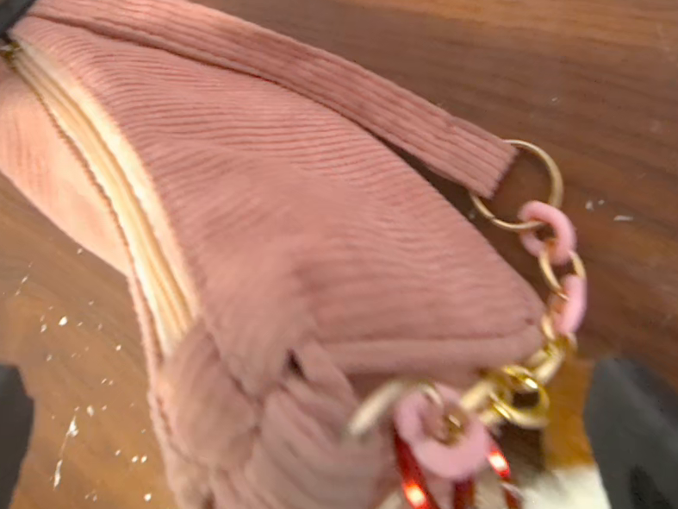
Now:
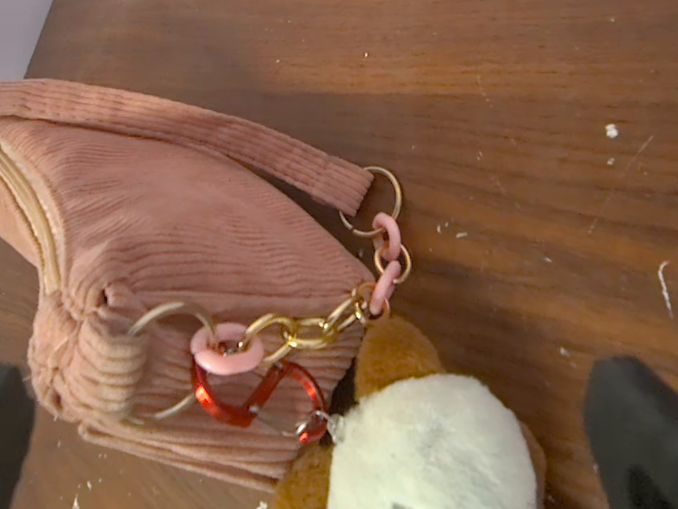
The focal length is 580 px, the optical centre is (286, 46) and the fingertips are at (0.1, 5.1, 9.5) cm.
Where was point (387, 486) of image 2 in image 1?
out of view
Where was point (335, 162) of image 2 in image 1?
[463, 127]
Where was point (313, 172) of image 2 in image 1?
[430, 136]
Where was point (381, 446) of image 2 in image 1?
out of view
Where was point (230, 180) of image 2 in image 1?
[329, 132]
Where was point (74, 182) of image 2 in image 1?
[145, 118]
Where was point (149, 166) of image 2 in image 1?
[228, 104]
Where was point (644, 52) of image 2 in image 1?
out of view
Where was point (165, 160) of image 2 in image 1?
[242, 94]
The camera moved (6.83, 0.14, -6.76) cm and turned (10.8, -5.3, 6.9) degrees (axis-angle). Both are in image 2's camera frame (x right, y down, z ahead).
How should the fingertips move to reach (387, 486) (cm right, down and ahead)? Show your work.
Match in image 1: out of view, so can't triangulate
Depth by eye ≈ 17.0 cm
Right of the camera ≈ 2.9 cm
Down from the camera ≈ 12.1 cm
Offset = (right, down, depth) − fingertips = (2.9, 12.1, 17.0) − (0.1, 5.1, 9.5) = (2.8, 7.0, 7.5) cm
If I closed now, would that point be between the fingertips? no
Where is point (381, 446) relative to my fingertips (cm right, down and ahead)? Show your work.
Match in image 1: out of view, so can't triangulate
Depth by eye ≈ 17.7 cm
Right of the camera ≈ 2.9 cm
Down from the camera ≈ 11.4 cm
Offset = (right, down, depth) − fingertips = (2.9, 11.4, 17.7) − (0.1, 5.1, 9.5) = (2.8, 6.3, 8.2) cm
If I closed now, would that point be between the fingertips? no
